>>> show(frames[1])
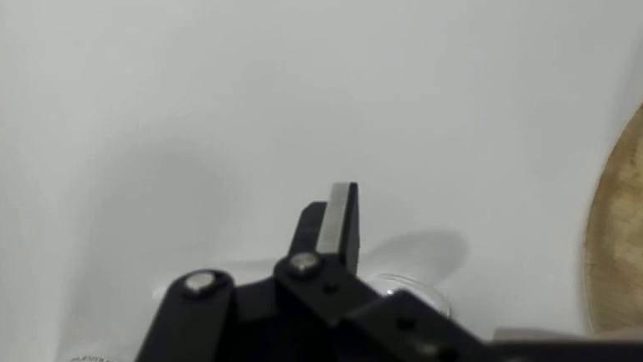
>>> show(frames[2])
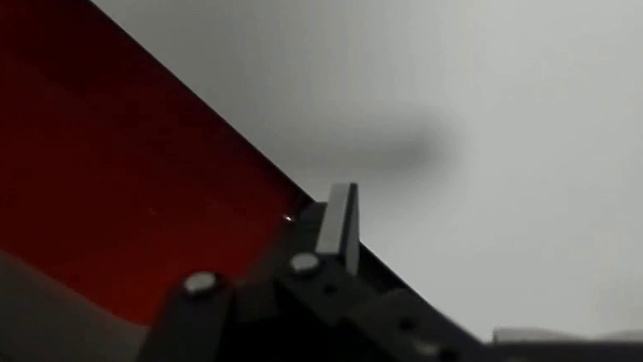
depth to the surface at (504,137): 25.4 centimetres
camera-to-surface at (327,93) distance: 26.8 centimetres
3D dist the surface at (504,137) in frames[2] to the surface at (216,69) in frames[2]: 13.9 centimetres
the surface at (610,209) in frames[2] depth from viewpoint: 26.0 centimetres
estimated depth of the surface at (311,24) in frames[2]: 25.0 centimetres
